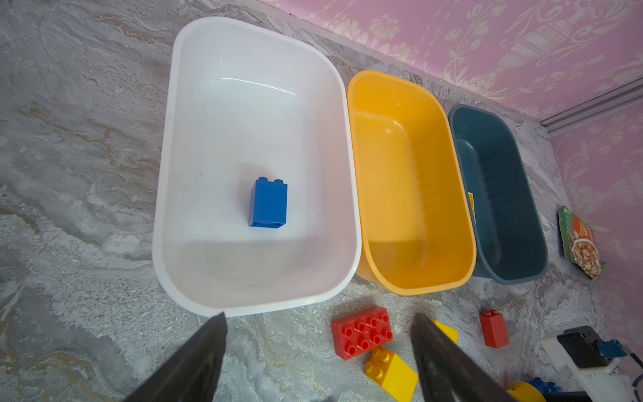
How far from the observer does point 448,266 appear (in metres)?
0.280

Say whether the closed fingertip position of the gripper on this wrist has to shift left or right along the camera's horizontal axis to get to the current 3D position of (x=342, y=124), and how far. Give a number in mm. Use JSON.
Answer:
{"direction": "right", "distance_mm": 26}

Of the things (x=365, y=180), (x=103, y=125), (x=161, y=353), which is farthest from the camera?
(x=365, y=180)

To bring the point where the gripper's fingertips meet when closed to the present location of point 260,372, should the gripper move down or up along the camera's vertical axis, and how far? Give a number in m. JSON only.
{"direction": "down", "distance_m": 0.102}

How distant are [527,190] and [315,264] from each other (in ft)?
1.187

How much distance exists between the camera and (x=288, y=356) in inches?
8.79

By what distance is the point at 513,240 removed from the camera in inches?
14.58

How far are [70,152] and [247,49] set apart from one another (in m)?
0.183

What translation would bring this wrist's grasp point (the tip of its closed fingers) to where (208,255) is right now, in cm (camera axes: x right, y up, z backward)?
(-10.4, -0.1, -12.0)

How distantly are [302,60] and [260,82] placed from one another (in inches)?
2.26

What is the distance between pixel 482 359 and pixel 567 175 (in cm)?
58.7

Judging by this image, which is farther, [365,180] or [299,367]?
[365,180]

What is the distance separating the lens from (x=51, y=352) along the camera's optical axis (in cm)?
16.2

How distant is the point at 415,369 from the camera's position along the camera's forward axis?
0.274 m

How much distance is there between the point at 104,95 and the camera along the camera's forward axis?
214mm

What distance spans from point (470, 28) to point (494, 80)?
0.559 ft

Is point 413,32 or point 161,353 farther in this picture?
point 413,32

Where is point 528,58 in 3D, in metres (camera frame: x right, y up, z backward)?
(0.409, 0.254, -0.439)

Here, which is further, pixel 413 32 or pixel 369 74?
pixel 413 32

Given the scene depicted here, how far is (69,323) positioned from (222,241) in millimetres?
117

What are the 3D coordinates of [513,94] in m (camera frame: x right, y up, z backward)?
(0.464, 0.227, -0.535)

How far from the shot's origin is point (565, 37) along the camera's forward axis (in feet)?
1.314

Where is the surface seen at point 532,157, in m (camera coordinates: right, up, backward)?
(0.502, 0.087, -0.529)

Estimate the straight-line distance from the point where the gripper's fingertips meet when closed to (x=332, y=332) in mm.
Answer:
174

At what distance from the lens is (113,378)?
0.171m

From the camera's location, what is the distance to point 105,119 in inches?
8.28

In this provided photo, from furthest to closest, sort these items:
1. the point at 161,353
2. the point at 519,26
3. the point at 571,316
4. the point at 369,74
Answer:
the point at 571,316, the point at 519,26, the point at 369,74, the point at 161,353
